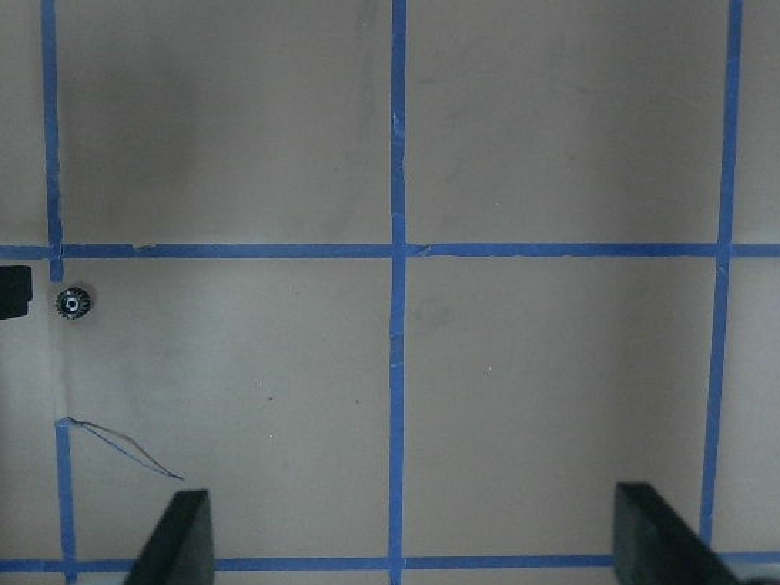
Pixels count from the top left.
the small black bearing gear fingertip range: 38 centimetres
